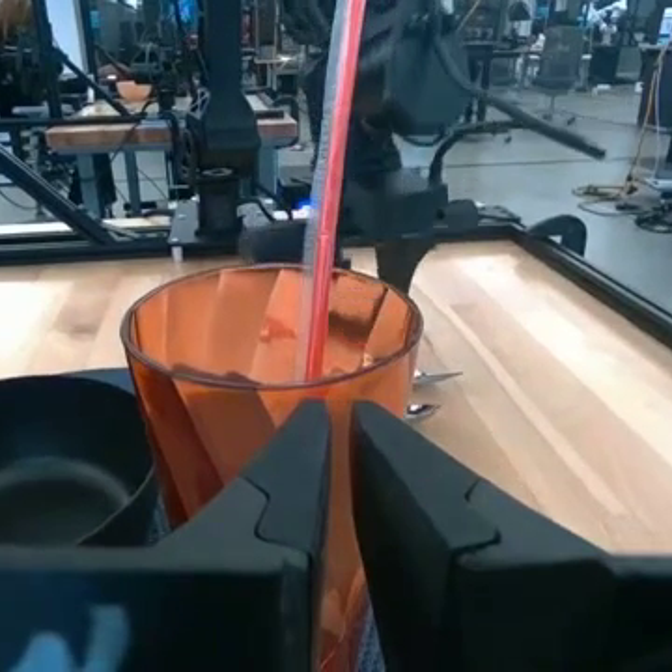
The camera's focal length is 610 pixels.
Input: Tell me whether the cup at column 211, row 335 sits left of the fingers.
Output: yes
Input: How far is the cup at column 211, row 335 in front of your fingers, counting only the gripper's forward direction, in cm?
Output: around 9 centimetres
